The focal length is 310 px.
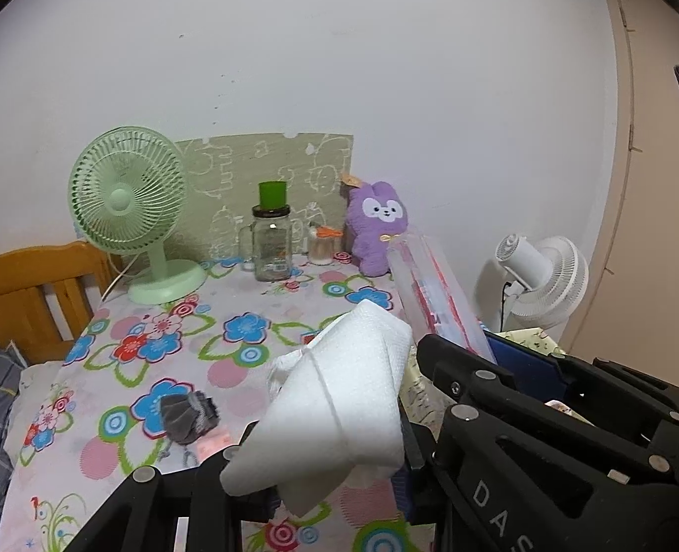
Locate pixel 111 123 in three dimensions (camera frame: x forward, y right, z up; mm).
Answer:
(472, -491, 360)

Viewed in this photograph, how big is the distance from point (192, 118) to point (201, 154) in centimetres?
8.8

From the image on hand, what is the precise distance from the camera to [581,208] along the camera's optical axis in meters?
0.873

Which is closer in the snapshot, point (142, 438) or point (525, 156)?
point (142, 438)

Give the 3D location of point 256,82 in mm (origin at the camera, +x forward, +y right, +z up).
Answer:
(536, -170, 414)

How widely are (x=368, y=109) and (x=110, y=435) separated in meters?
0.740

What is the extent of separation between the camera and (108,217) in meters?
0.366

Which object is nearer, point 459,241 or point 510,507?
point 510,507

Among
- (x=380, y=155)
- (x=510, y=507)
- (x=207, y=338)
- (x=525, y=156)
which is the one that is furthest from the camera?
(x=525, y=156)

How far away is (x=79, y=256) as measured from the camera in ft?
1.723

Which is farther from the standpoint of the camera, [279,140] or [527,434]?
[279,140]

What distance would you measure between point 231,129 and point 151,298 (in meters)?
0.377

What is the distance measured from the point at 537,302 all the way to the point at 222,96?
897 millimetres

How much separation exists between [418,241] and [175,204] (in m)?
0.407

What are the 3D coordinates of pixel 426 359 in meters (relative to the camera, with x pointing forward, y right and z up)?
(0.120, 0.036, -0.034)

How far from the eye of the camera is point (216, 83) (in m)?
0.512

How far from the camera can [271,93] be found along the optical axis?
55.4cm

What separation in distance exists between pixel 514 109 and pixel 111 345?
1081 mm

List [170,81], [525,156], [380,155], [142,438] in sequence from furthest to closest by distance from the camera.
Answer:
[525,156] > [380,155] > [170,81] > [142,438]

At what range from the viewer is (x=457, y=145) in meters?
0.696

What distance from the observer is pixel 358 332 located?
95 mm

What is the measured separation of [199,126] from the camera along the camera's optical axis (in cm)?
54.5

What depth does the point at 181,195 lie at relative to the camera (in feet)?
1.392
